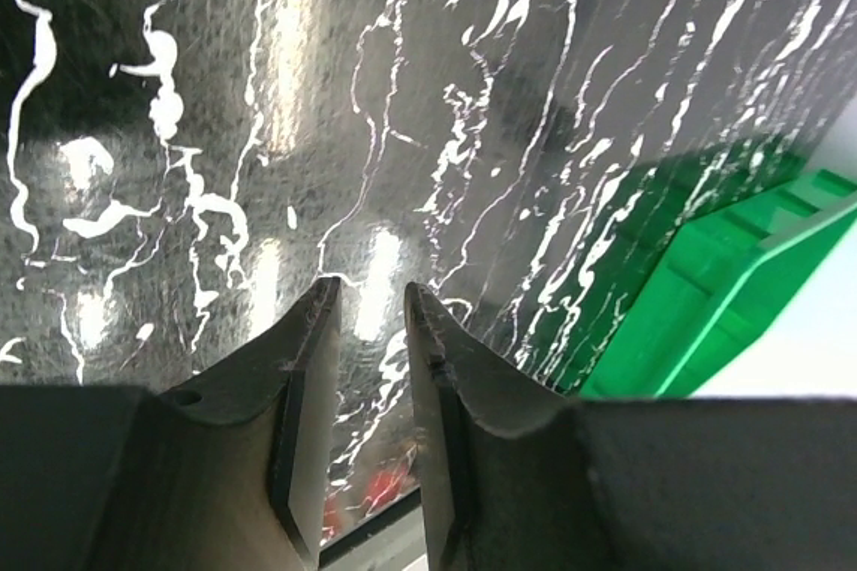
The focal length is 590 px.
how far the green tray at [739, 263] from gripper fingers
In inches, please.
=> 15.2
